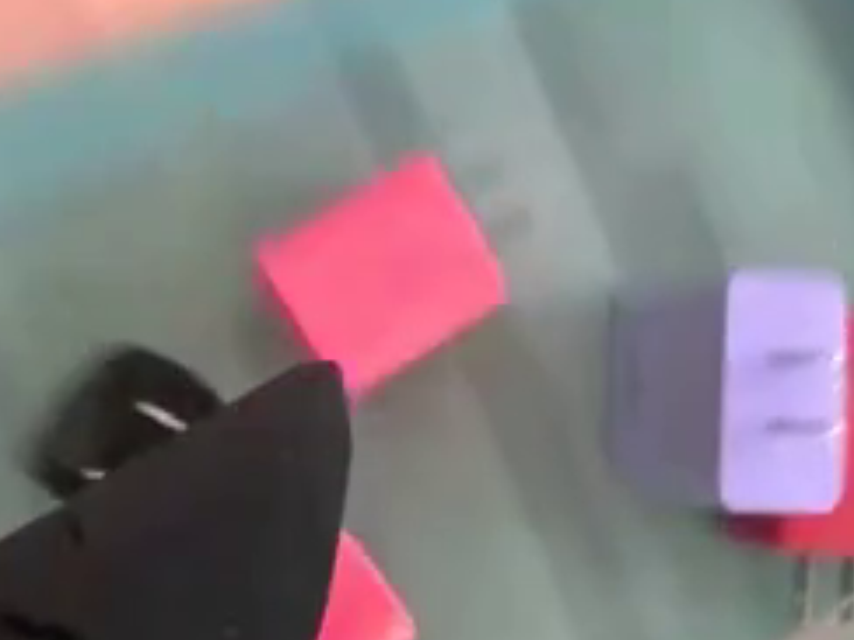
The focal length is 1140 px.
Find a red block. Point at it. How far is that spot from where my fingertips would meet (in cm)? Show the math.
Where the fingertips would meet: pixel (686, 398), depth ~ 10.9 cm
Red block: pixel (379, 267), depth ~ 20.9 cm
Ahead = object depth - fingertip depth = 20.9 - 10.9 = 10.0 cm
Right of the fingertips ~ -4.7 cm
Down from the fingertips ~ -0.7 cm
Total distance = sqrt(ahead**2 + right**2 + down**2) = sqrt(10.0**2 + (-4.7)**2 + (-0.7)**2) = 11.1 cm
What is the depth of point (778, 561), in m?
0.272
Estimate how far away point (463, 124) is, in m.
0.257
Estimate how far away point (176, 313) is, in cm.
23.0
